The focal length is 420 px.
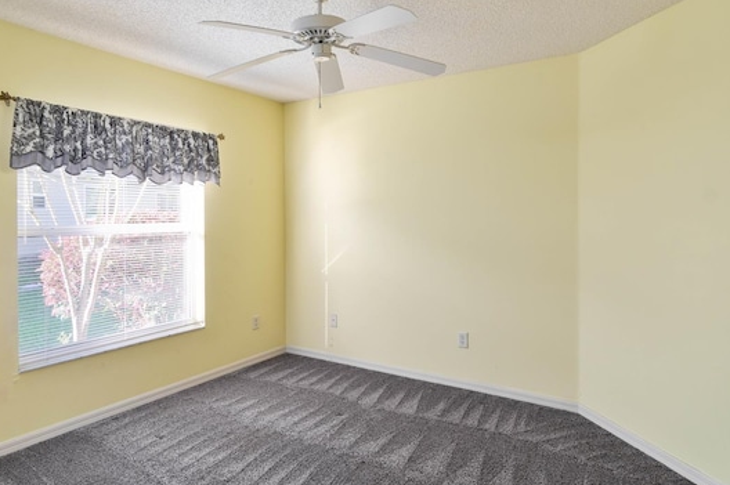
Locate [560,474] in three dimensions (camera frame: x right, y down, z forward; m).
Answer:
(1.07, 1.27, 2.37)

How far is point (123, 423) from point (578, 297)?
3315mm

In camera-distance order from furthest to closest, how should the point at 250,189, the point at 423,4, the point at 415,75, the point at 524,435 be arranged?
the point at 250,189, the point at 415,75, the point at 524,435, the point at 423,4

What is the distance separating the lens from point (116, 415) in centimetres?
302

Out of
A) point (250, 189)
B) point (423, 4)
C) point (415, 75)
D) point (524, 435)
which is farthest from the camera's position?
point (250, 189)

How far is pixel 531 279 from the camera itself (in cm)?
322

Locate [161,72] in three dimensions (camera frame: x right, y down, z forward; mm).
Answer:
(-1632, -1361, 3256)

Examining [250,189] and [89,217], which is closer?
[89,217]

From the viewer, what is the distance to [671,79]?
7.71 feet

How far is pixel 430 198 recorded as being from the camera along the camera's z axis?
363 cm

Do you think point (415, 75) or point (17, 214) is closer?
point (17, 214)

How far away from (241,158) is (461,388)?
2.86 meters

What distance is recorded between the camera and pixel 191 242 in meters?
3.68

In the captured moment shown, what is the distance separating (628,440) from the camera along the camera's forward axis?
2.67 m

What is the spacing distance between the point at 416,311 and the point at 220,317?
178 cm

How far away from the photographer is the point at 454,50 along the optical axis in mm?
2925

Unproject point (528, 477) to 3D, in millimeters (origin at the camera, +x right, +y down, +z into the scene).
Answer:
(885, 1269, 2340)

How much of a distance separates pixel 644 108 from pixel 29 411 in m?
4.21

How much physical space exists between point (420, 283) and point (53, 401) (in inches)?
110

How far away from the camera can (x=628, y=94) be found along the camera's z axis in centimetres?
261

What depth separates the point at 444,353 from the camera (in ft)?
11.9

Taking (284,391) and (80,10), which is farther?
(284,391)

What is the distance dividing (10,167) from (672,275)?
12.9 ft
